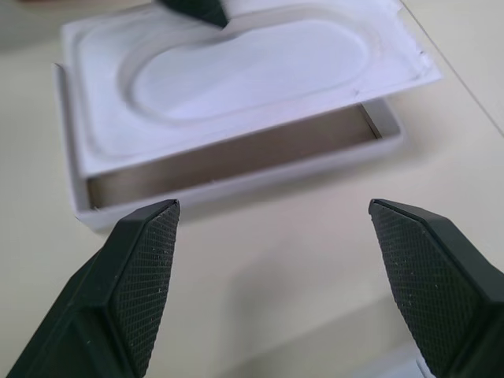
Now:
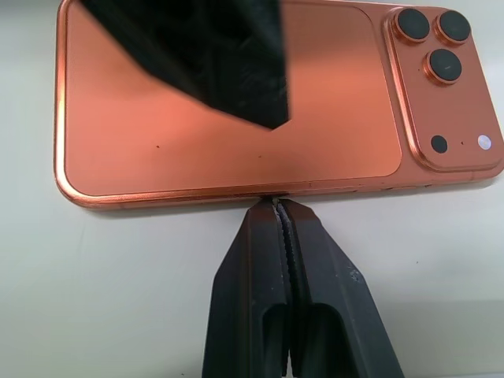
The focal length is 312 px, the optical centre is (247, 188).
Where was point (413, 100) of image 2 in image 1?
out of view
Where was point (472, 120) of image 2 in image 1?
out of view
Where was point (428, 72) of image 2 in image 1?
out of view
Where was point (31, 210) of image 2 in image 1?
out of view
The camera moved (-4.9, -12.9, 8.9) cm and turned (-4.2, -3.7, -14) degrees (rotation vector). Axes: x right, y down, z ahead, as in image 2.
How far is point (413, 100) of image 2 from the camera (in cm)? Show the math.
In image 1: out of view, so can't triangulate
Estimated depth ≈ 11.1 cm
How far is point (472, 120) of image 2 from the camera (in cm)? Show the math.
In image 1: out of view, so can't triangulate
Estimated depth ≈ 11.4 cm
